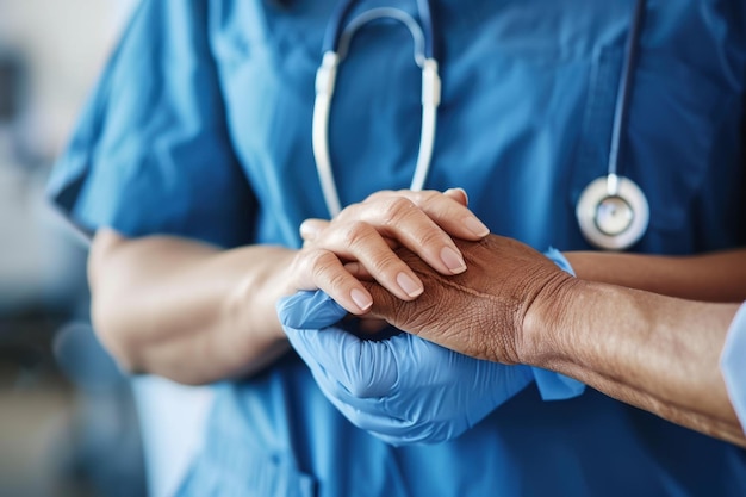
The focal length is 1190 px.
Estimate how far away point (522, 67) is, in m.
0.81
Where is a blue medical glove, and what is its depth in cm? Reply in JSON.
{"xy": [395, 377], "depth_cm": 71.3}
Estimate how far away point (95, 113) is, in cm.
93.9
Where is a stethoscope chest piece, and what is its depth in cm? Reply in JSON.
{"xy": [613, 213], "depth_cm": 79.8}
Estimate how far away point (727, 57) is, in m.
0.84
